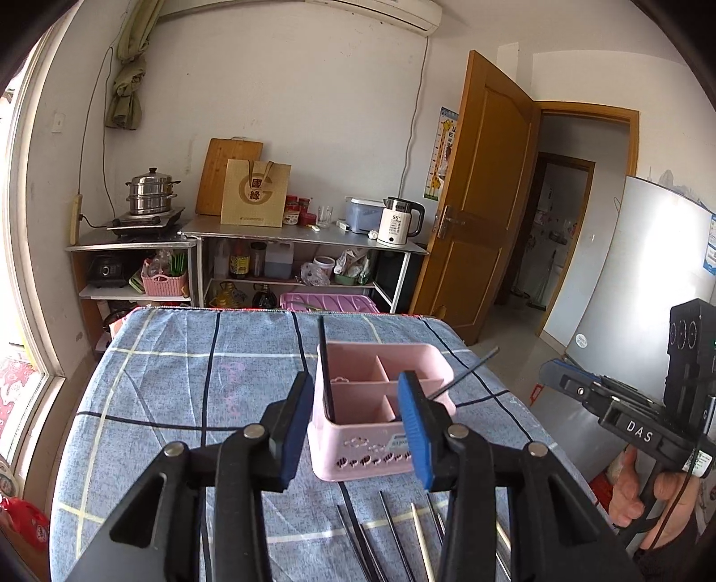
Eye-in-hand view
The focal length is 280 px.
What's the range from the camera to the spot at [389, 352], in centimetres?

33.0 cm

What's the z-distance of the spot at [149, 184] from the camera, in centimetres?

91.4 cm

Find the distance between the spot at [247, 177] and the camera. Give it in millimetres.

1113 mm

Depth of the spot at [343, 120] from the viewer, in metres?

1.347 m

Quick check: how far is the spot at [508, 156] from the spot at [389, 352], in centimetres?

167.0 cm

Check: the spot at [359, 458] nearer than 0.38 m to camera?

yes

